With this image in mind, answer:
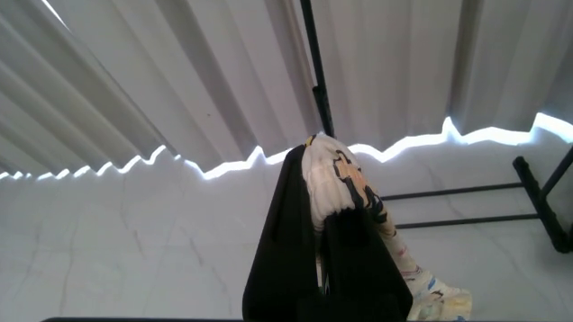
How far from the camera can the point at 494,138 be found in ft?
4.334

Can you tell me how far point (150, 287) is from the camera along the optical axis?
1351mm

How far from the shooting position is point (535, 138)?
1271 mm

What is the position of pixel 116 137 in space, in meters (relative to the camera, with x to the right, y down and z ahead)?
(-0.974, -0.137, 1.663)

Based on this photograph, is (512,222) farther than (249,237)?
No

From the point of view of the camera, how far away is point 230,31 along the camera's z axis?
1.053 meters

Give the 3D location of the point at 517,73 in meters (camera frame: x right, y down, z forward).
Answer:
(0.871, -0.332, 1.107)

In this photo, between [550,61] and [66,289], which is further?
[66,289]

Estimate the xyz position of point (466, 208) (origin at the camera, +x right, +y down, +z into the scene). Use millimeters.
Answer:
(733, 193, 1195)

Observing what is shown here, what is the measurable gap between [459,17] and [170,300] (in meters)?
1.574

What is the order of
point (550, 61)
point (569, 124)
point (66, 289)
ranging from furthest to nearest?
point (66, 289), point (569, 124), point (550, 61)

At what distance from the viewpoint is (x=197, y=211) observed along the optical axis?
153.2cm

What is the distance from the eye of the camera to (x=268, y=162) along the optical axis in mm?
1593

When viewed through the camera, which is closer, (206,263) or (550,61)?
(550,61)

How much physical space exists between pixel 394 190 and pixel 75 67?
1.533 meters

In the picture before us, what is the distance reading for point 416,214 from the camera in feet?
4.048

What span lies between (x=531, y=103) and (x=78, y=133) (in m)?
2.206

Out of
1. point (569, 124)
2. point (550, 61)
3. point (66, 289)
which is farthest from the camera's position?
point (66, 289)

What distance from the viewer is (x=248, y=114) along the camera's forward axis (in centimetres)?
139.0

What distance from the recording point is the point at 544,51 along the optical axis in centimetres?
103.3

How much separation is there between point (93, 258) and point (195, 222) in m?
0.591

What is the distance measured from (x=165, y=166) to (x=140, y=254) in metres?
0.525

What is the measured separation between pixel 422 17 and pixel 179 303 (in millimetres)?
1466
